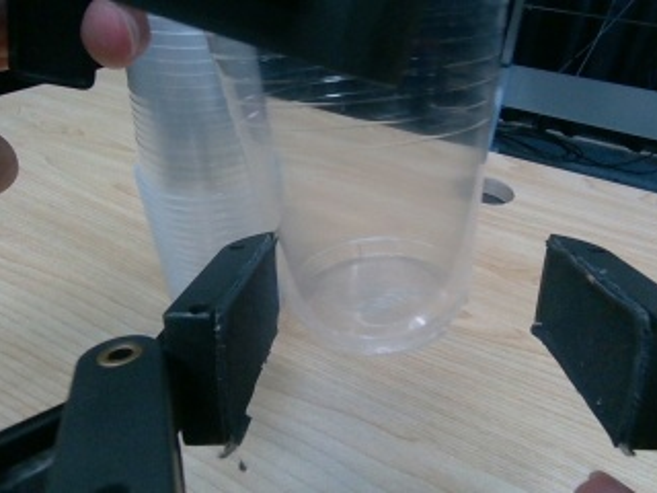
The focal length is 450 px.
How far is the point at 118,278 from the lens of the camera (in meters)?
0.299

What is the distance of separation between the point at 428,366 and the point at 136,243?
0.723 feet

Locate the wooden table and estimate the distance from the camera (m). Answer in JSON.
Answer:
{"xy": [56, 270], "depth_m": 0.305}

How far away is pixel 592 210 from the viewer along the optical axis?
1.228ft

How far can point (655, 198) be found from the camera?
39.4 cm

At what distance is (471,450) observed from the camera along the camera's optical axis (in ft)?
0.672

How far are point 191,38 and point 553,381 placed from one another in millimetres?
241

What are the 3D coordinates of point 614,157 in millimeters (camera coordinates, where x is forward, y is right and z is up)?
(1795, 1220, 380)

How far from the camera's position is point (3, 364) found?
0.245 m

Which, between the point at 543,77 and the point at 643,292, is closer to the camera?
the point at 643,292

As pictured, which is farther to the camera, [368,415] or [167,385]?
[368,415]

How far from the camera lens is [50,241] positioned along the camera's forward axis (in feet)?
1.077

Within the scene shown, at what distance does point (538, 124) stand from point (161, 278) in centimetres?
206.5

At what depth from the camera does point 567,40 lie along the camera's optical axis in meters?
1.700

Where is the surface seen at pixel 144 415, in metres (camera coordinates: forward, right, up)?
(0.058, -0.023, -0.021)

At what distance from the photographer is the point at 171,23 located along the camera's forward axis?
171mm

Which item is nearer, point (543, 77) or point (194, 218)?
point (194, 218)
